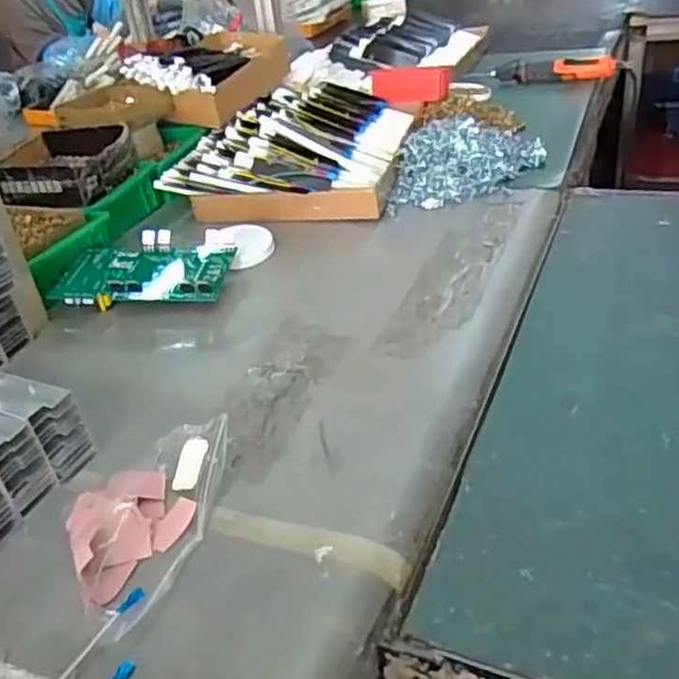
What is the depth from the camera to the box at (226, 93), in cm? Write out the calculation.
Edge pixels: (167, 119), (283, 38)
Physical size parallel to the image plane ≈ 28.8 cm
Apparent size = √((283 - 167)² + (119 - 38)²) = 141 px
Focal length ≈ 710 px
Distance from the camera = focal length · physical size / apparent size = 710 · 28.8 / 141 = 145.0 cm
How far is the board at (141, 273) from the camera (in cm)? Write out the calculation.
Edge pixels: (63, 274), (233, 263)
Physical size parallel to the image plane ≈ 23.0 cm
Apparent size = √((233 - 63)² + (274 - 263)²) = 170 px
Distance from the camera = focal length · physical size / apparent size = 710 · 23.0 / 170 = 96.1 cm
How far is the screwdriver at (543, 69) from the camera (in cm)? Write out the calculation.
Edge pixels: (486, 73), (618, 67)
Physical size parallel to the image plane ≈ 29.8 cm
Apparent size = √((618 - 486)² + (73 - 67)²) = 132 px
Distance from the camera = focal length · physical size / apparent size = 710 · 29.8 / 132 = 160.3 cm
